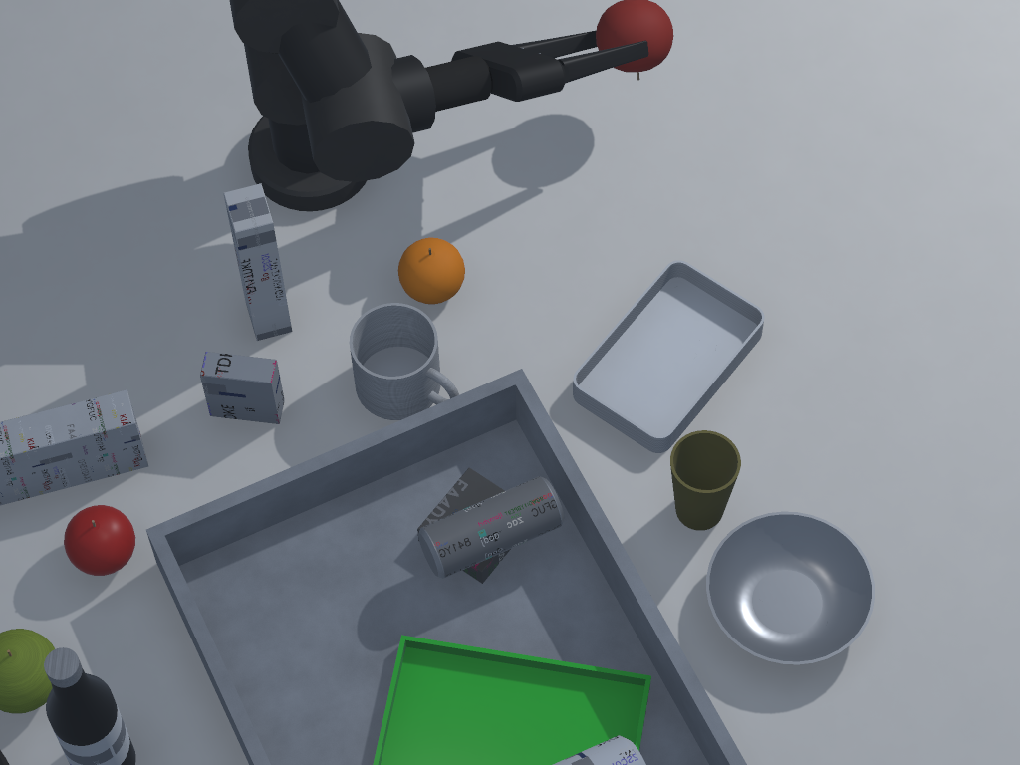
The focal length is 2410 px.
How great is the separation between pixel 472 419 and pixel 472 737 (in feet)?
1.06

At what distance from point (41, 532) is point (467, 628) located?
436 mm

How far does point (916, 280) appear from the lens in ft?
8.25

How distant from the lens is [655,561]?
2357mm

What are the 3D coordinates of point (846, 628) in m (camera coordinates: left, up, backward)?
(-0.321, -0.235, -2.300)

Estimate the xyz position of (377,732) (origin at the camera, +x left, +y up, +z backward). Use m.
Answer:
(0.125, -0.330, -2.269)

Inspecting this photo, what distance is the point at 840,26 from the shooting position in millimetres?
2680

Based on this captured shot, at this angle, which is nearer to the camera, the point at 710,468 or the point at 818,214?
the point at 710,468

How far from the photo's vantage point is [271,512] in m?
2.35

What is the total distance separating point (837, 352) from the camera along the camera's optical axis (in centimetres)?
247.2

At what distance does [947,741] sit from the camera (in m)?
2.26

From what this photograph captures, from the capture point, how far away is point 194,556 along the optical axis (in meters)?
2.36

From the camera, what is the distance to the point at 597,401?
2.41 meters

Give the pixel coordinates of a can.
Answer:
[491,527]

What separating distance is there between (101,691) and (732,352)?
74.8cm

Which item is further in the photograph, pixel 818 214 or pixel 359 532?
pixel 818 214

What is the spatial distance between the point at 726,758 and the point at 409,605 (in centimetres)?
35.5

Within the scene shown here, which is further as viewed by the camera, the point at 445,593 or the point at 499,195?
the point at 499,195

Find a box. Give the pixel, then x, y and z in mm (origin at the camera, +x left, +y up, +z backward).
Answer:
[258, 261], at (247, 119, -2362)
